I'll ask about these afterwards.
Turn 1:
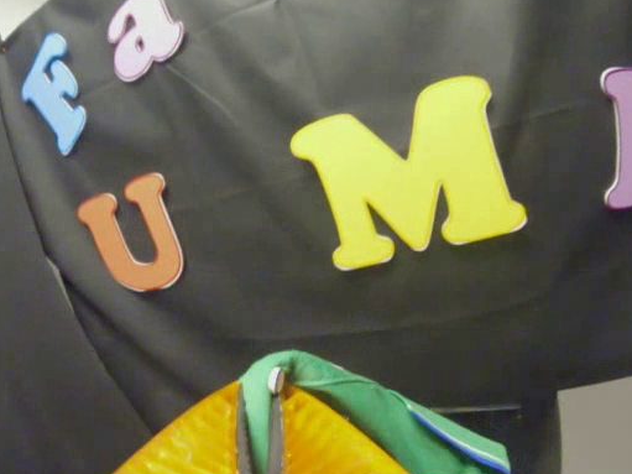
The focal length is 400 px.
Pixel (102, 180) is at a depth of 34.9 in.
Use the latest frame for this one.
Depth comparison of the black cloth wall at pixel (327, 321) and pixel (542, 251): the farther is the black cloth wall at pixel (327, 321).
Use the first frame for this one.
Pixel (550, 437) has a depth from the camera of 15.3 in.
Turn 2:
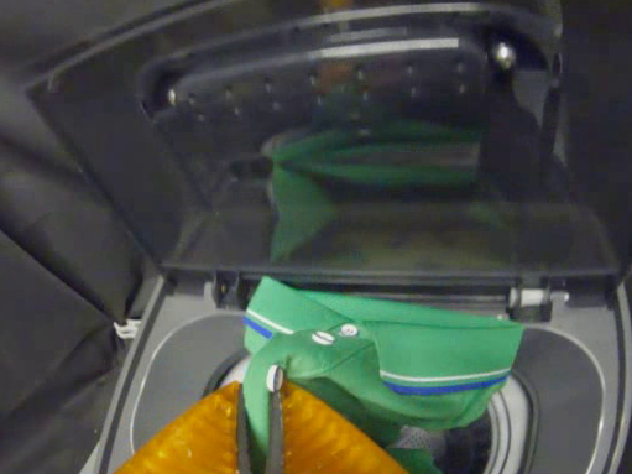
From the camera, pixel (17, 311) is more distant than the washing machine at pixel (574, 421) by 22.8 in.
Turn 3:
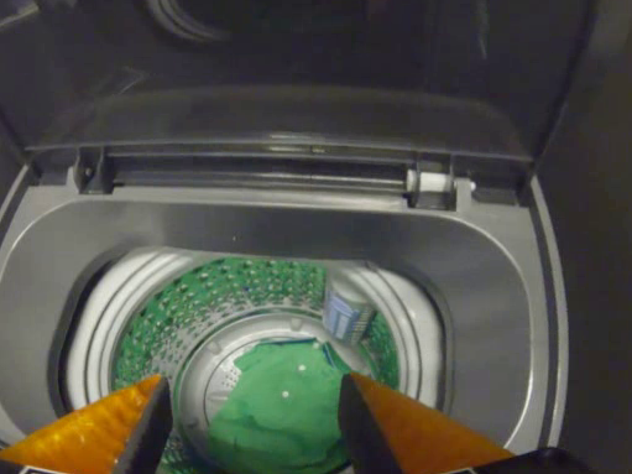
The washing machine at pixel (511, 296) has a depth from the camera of 8.4 in.
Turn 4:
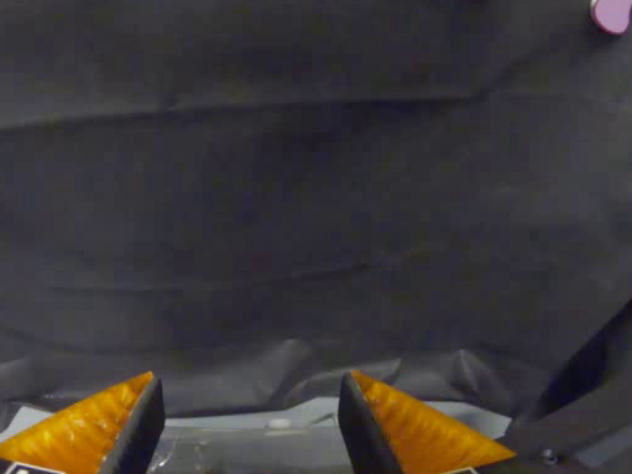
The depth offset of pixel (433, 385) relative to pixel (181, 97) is 24.3 in.
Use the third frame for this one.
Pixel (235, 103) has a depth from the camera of 7.9 in.
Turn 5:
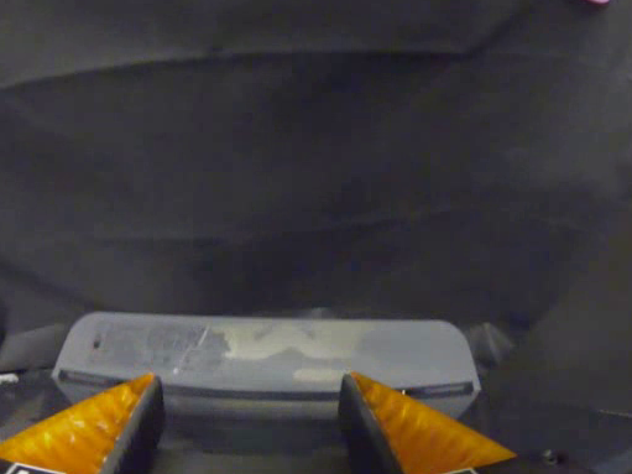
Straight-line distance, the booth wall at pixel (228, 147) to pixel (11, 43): 12.6 in.
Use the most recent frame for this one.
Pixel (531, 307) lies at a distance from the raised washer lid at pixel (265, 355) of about 32.4 in.
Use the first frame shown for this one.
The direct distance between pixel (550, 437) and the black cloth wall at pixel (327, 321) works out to 21.3 in.
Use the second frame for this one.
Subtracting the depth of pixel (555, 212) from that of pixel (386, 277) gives 2.8 in.
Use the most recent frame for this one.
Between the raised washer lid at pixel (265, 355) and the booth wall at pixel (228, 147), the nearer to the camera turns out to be the raised washer lid.
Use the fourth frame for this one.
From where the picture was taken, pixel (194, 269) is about 21.3 in away.
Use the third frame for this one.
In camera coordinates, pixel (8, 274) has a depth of 8.5 in.
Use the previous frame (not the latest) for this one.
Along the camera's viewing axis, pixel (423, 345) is 35.5 in out.
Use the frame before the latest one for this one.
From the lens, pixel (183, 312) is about 25.0 in away.
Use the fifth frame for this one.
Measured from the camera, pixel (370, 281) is 32.1 in away.
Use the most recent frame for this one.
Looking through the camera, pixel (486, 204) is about 26.8 in away.
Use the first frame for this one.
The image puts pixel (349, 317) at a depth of 32.5 in.
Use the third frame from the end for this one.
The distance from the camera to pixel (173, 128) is 8.6 in.
